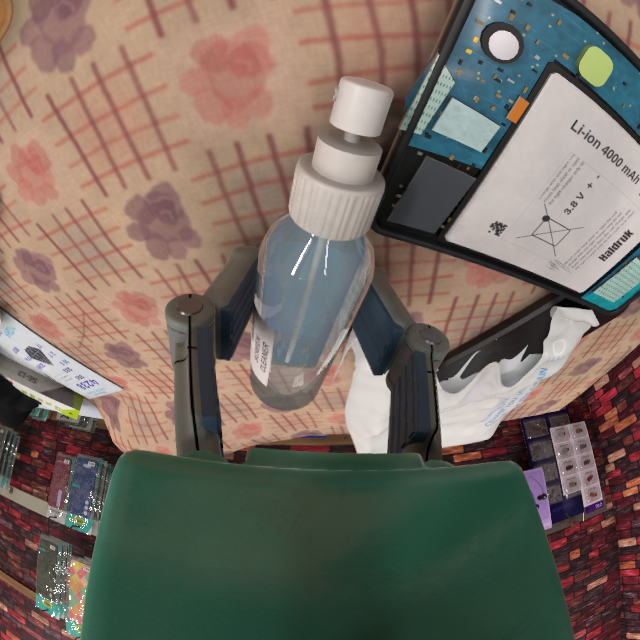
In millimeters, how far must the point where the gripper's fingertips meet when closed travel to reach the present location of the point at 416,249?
50

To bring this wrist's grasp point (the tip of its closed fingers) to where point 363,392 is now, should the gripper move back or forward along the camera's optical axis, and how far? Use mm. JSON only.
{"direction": "forward", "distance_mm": 107}

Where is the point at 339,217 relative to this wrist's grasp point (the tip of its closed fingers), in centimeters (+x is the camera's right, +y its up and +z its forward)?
(1.0, 1.6, -4.6)

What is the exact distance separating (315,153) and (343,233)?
23 mm

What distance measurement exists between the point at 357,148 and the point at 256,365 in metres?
0.102

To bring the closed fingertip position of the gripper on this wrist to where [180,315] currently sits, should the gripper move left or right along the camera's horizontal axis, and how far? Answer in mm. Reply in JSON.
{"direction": "left", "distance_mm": 33}

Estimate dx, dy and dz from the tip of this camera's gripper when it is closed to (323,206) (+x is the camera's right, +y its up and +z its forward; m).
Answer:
(0.006, 0.018, -0.048)

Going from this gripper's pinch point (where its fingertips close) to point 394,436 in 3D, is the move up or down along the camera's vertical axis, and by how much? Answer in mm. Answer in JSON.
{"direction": "down", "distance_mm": 43}

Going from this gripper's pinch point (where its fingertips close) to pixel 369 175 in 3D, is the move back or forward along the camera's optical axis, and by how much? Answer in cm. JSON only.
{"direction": "back", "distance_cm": 5.0}

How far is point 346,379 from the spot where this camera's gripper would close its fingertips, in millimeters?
117

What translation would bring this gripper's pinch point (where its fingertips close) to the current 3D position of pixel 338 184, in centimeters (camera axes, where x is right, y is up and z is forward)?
(1.0, 2.3, -5.1)

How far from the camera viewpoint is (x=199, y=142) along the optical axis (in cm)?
9.2

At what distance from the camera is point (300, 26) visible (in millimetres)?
63

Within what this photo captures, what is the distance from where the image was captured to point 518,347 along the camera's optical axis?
0.181 metres

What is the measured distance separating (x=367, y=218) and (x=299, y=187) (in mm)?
20

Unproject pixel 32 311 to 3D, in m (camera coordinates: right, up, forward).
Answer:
(-0.197, 0.006, 0.162)

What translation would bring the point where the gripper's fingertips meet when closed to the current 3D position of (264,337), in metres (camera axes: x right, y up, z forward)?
(-0.016, -0.017, -0.006)

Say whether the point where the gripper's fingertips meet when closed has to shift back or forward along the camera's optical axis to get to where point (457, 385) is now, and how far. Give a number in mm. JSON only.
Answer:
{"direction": "forward", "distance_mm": 95}

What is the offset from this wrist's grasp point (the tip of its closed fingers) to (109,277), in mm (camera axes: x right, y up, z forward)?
(-102, 11, 15)

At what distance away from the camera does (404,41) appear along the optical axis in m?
0.066
